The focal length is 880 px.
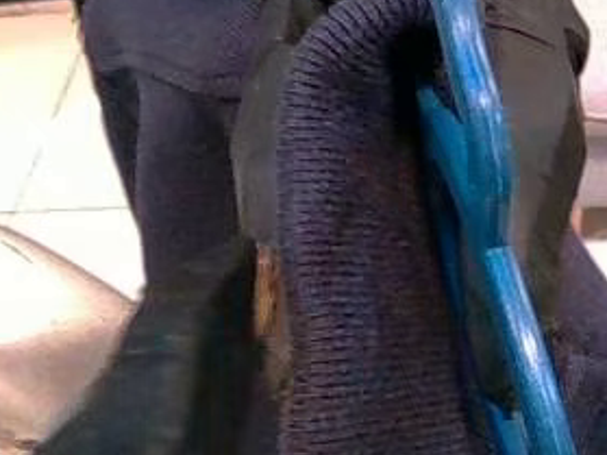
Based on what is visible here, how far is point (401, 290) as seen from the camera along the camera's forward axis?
0.352 feet

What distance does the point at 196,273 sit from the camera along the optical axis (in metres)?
0.094

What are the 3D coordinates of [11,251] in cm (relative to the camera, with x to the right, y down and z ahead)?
(-11.8, 0.9, 37.1)

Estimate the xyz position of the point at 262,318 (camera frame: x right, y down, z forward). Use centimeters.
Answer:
(-0.4, 1.0, 10.1)

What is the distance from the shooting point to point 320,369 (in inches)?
4.11

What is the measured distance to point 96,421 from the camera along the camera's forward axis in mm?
78

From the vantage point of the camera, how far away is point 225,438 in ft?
0.285

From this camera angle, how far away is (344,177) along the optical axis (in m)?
0.107

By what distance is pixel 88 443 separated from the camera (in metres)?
0.076

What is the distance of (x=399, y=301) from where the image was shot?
0.351 feet

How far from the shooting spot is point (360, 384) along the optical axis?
0.342 feet
